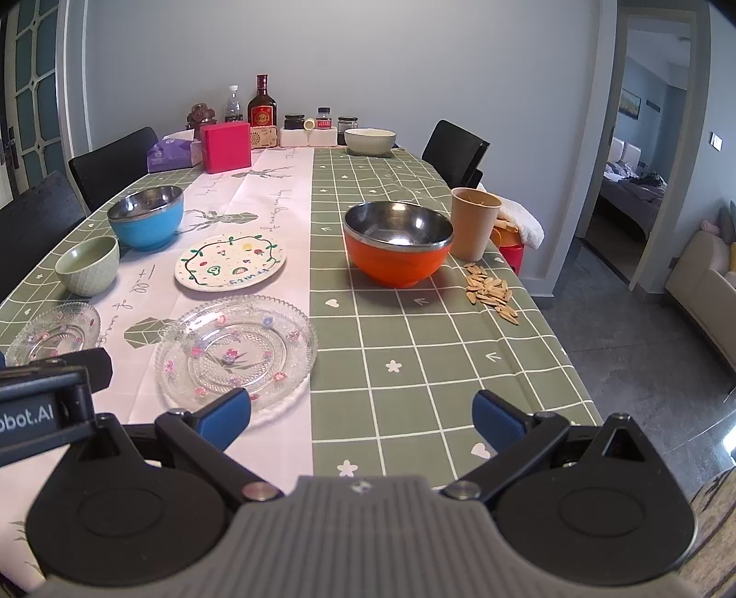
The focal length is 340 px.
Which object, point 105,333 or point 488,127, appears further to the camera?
point 488,127

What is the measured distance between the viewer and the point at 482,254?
485 mm

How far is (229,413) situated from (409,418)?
0.586 feet

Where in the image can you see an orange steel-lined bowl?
(397, 242)

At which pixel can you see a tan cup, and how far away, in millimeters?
(474,221), 426 millimeters

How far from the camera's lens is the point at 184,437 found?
72mm

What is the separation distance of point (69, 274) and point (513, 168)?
1.429 meters

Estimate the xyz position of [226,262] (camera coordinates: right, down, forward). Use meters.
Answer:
(-0.173, -0.061, 0.413)

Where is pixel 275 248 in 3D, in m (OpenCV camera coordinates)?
(-0.114, -0.081, 0.438)

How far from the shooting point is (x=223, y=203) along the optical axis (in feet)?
1.962

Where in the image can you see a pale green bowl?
(87,264)

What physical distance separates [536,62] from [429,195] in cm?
91.5

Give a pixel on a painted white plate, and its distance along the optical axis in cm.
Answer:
(229, 262), 41.4 cm

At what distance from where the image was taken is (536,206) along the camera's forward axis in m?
1.326

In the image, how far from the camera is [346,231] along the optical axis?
1.189 feet

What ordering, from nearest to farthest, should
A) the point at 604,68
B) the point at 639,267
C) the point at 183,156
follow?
the point at 183,156 < the point at 604,68 < the point at 639,267

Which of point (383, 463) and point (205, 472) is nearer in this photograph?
point (205, 472)

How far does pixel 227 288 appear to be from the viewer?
0.362 meters

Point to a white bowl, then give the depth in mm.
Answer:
(370, 140), 862 mm

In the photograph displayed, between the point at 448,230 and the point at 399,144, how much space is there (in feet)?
2.941

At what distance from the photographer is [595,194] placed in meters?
2.532

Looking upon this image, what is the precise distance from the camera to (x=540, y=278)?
5.138ft

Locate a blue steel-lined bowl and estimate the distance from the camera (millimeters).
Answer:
[146, 215], 390 millimeters
